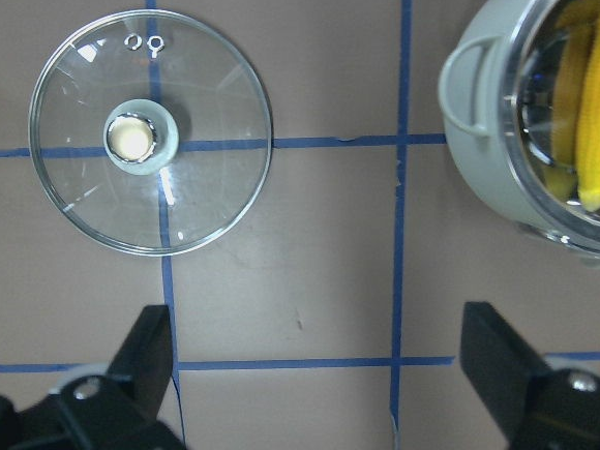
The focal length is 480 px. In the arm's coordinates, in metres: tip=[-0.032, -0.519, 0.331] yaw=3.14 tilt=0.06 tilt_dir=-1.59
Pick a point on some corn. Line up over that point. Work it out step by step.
Corn: at (586, 139)
Where the gripper would land: (299, 192)
Gap right in the image ≈ 0.232 m
Gap up in the image ≈ 0.050 m
Image right, in the arm's axes = (cos(yaw), sin(yaw)) = (cos(3.14), sin(3.14)) = (-1.000, 0.002)
Image up, in the arm's axes = (-sin(yaw), cos(yaw)) = (-0.002, -1.000)
Move = gap right × image right + gap up × image up = 0.232 × (-1.000, 0.002) + 0.050 × (-0.002, -1.000) = (-0.232, -0.050) m
Target = tip + move = (-0.032, -0.519) + (-0.232, -0.050) = (-0.264, -0.569) m
Length of the move = √((-0.232)² + (-0.050)²) = 0.237 m
Lined up already (within 0.02 m)? 0.237 ≥ 0.02, so no
